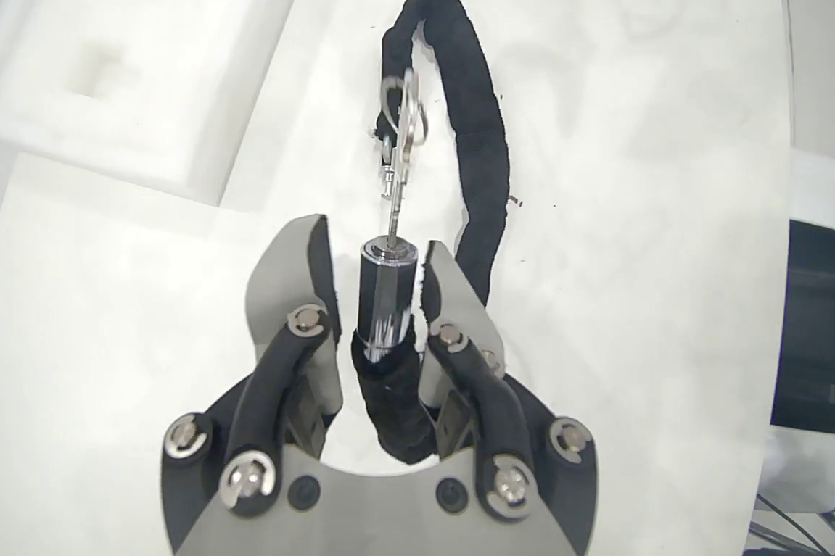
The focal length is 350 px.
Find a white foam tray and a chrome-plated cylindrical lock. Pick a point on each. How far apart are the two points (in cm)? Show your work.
White foam tray: at (127, 53), depth ≈ 23.5 cm
Chrome-plated cylindrical lock: at (388, 263), depth ≈ 9.4 cm
Difference in the image plane ≈ 23.1 cm
Depth difference = 23.5 − 9.4 = 14.1 cm
Distance = √(difference in the image plane² + depth difference²) = √(23.1² + 14.1²) = 27.1 cm
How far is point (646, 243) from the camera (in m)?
0.236
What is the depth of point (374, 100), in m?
0.255
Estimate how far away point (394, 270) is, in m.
0.095
